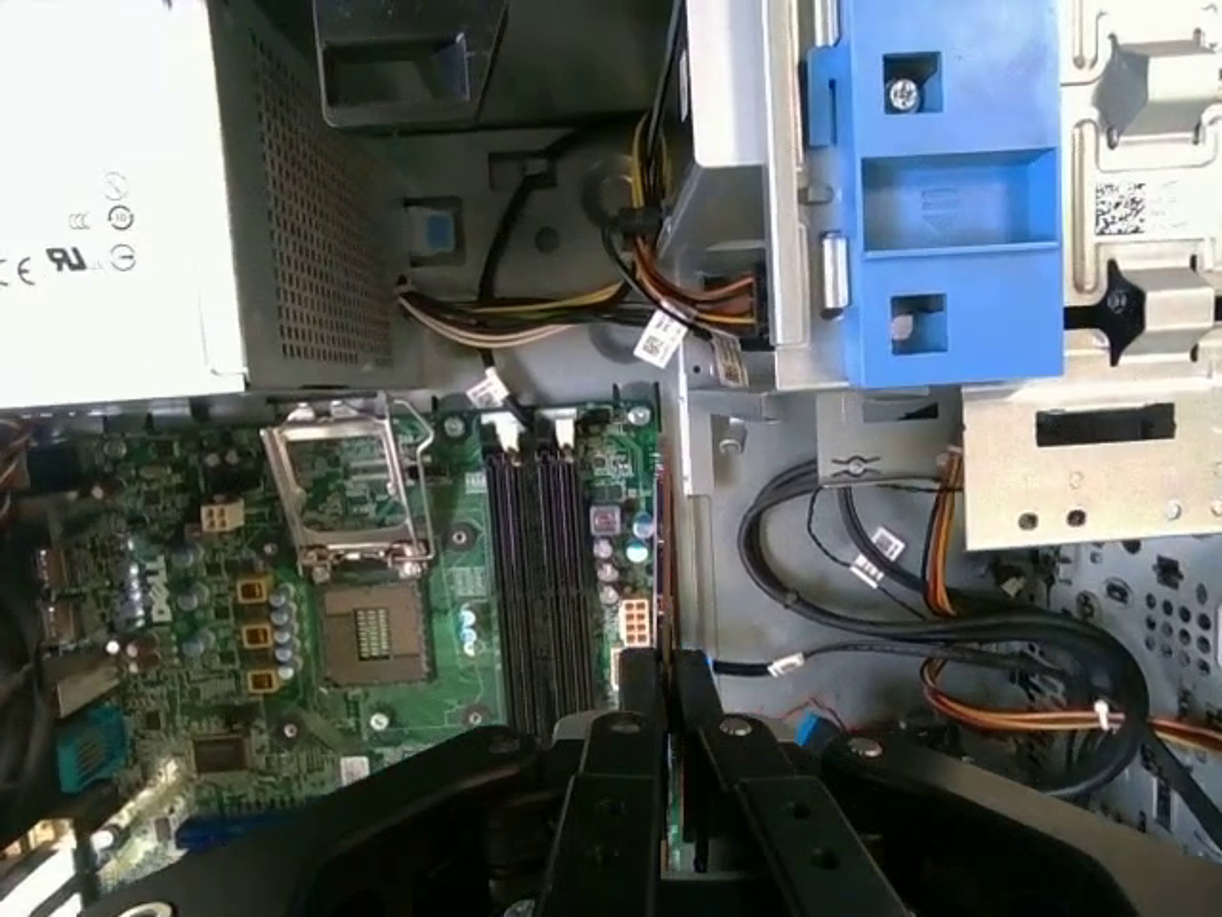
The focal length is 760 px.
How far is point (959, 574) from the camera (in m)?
0.318
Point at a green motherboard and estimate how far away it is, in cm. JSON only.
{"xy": [281, 679], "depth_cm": 30.3}
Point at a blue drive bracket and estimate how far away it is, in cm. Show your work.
Location: (936, 94)
Endpoints: (829, 194), (1058, 189)
Size in pixels = √((1058 − 829)² + (194 − 189)²) = 229 px
Real size ≈ 4.2 cm
Depth = focal length × real size ÷ size in pixels = 760 × 4.2 ÷ 229 = 13.9 cm
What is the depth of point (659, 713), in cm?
12.9
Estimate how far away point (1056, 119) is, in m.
0.137
